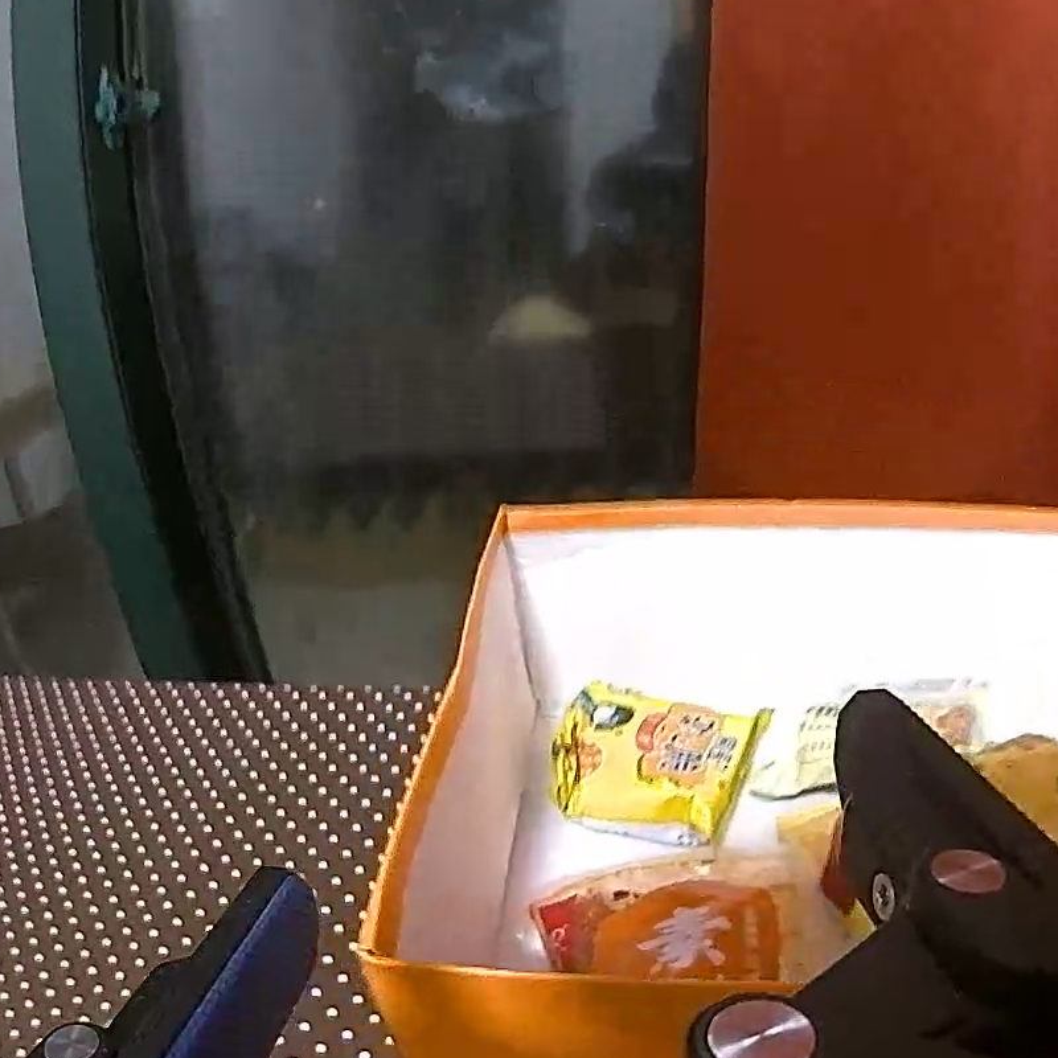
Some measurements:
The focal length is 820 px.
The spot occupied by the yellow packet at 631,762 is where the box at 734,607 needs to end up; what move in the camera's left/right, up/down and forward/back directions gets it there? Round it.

left 2 inches / down 3 inches / back 1 inch

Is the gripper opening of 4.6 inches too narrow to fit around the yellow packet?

no

